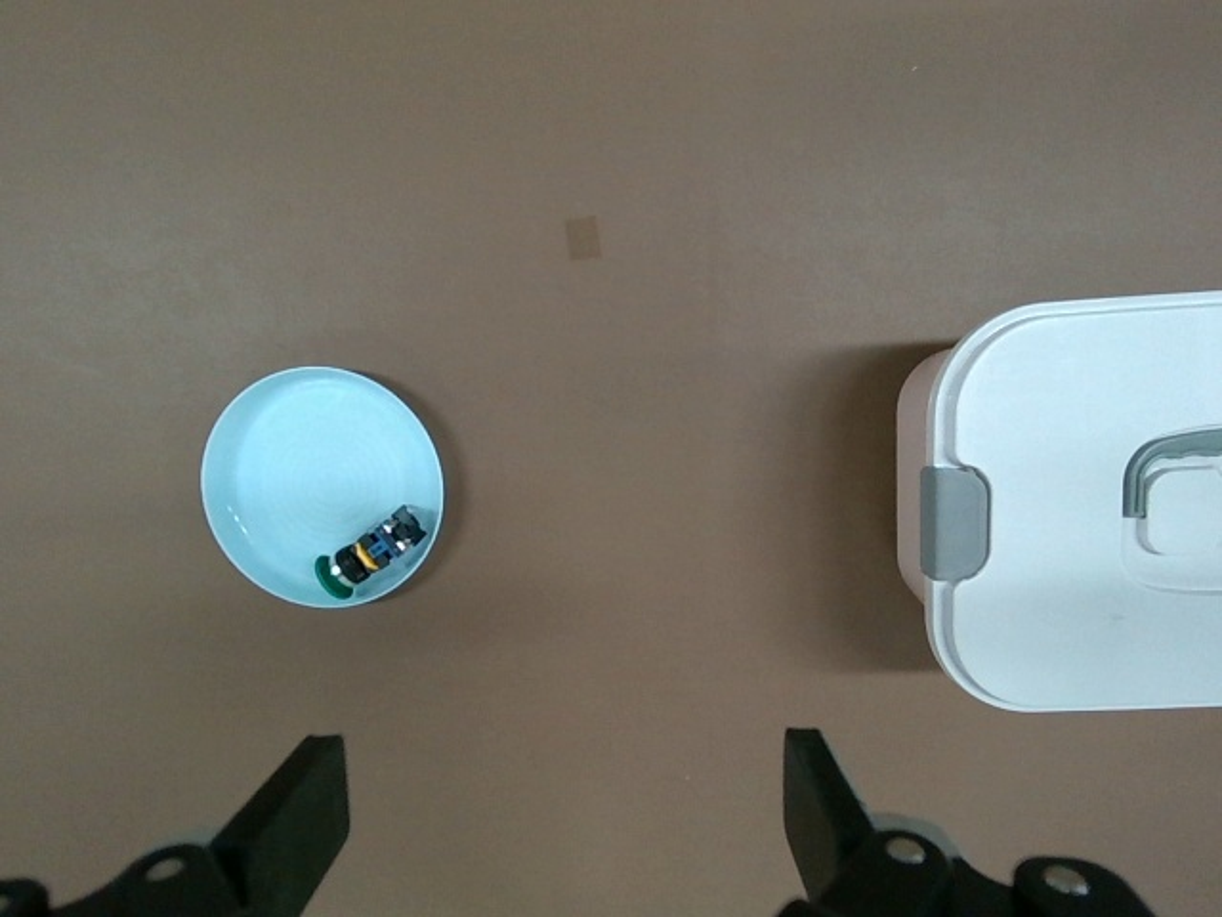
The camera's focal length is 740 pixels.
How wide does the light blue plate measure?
Probably around 7.2 in.
